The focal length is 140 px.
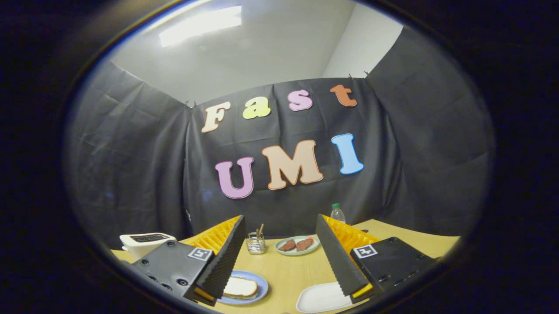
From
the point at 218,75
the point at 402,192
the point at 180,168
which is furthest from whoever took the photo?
the point at 218,75

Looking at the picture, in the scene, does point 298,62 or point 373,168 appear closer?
point 373,168

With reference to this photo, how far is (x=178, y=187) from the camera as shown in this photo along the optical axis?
35.81 inches

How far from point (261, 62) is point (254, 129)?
1237 millimetres

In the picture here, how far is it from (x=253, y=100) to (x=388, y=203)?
145.7 centimetres

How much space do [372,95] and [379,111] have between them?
23.3 centimetres

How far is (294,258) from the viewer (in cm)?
45.0

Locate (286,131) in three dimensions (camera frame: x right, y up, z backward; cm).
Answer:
(2.6, 26.0, -103.8)

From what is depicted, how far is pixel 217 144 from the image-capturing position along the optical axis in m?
1.098

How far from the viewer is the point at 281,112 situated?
1102 mm

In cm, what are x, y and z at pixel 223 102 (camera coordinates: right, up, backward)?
(-60.7, 70.2, -125.6)

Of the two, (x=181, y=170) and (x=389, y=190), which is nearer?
(x=389, y=190)

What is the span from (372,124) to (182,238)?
175.4 cm

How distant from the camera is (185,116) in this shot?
1.150 metres

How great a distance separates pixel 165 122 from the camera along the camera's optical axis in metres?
0.894

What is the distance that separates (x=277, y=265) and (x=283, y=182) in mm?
612

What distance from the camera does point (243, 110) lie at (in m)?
1.173

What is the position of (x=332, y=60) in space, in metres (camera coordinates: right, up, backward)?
(0.713, 1.674, -1.445)

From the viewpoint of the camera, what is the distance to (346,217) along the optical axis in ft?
2.579

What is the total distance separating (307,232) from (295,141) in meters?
0.726

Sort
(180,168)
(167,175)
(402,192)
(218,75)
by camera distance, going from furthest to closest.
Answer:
(218,75)
(180,168)
(167,175)
(402,192)

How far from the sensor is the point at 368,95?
3.219 ft
